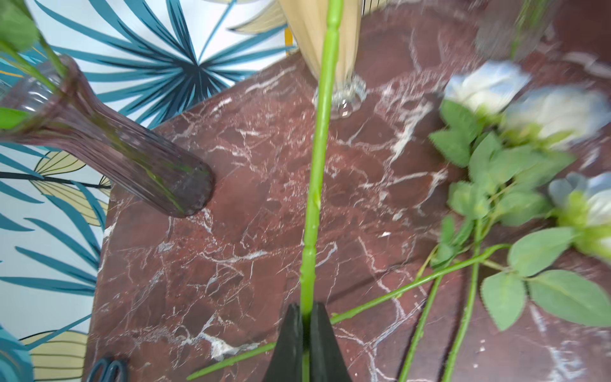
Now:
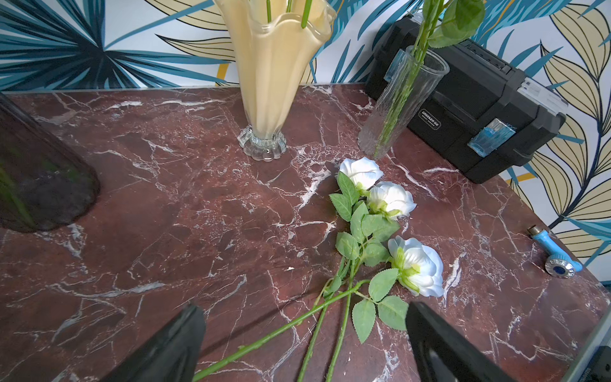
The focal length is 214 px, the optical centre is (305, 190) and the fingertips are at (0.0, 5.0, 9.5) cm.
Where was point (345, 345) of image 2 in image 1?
[473, 331]
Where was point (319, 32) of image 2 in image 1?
out of view
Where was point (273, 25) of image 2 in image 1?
out of view
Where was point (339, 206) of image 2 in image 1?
[447, 148]
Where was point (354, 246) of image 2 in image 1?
[478, 199]
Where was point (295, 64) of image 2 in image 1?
out of view
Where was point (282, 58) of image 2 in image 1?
out of view
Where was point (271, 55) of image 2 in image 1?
out of view
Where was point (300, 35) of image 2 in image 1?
out of view
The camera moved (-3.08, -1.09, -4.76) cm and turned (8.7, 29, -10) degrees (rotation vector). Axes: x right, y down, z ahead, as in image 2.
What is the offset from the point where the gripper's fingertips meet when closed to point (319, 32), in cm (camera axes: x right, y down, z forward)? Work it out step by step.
Same point in image 1: out of view, so can't triangulate
Depth ≈ 24.0 cm
Right of the camera ≈ 1.6 cm
Down from the camera ≈ -16.6 cm
Offset = (right, down, depth) − fingertips = (1.6, -16.6, 24.0) − (0.0, 5.0, 9.5) = (1.6, -21.6, 14.5) cm
Between the fingers? no
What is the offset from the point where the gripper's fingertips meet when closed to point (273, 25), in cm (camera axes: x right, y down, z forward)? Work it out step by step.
Same point in image 1: out of view, so can't triangulate
Depth ≈ 21.8 cm
Right of the camera ≈ -3.3 cm
Down from the camera ≈ -15.7 cm
Offset = (right, down, depth) − fingertips = (-3.3, -15.7, 21.8) − (0.0, 5.0, 9.5) = (-3.3, -20.7, 12.3) cm
Between the fingers? no
